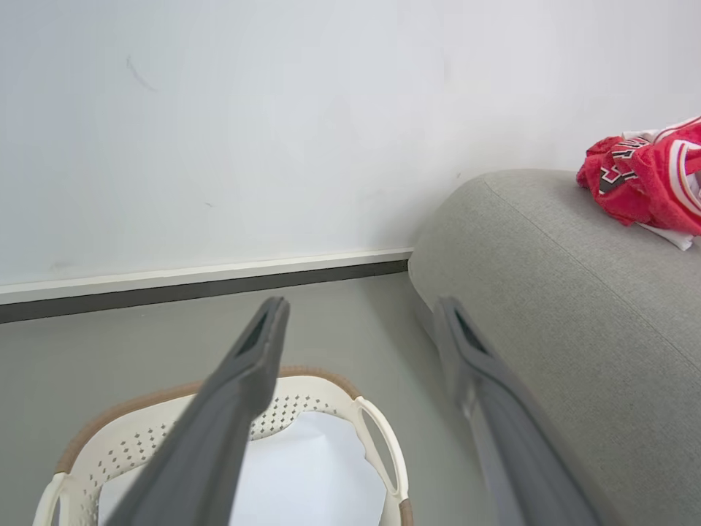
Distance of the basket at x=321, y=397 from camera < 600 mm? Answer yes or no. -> yes
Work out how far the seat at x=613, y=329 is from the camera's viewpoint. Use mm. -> approximately 380 mm
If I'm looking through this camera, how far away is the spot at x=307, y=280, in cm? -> approximately 72.9 cm
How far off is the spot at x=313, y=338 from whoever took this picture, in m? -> approximately 0.637 m
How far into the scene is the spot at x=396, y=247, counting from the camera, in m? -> approximately 0.793 m
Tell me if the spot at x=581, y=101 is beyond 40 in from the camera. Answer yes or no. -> no
